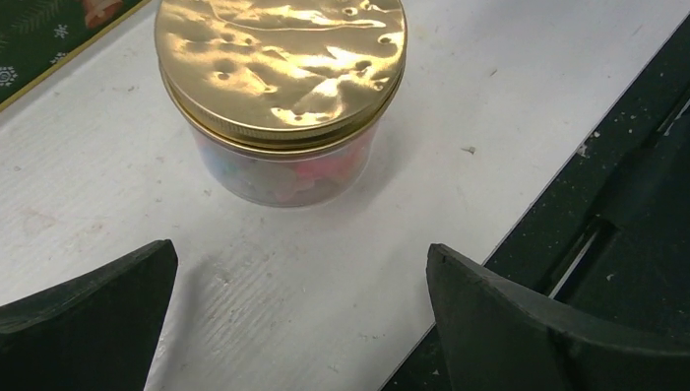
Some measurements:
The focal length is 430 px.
| closer to camera (the black frame rail at pixel x=608, y=227 vs the spot at x=87, y=346) | The spot at x=87, y=346. |
| lens-to-spot at x=106, y=345 distance | 9.5 centimetres. |
| closest between the spot at x=397, y=55 and the spot at x=350, y=320 | The spot at x=397, y=55. |
| the spot at x=22, y=231 observed depth | 16.4 centimetres. |
| nearer item, the spot at x=35, y=127 vs the spot at x=283, y=97 | The spot at x=283, y=97. |
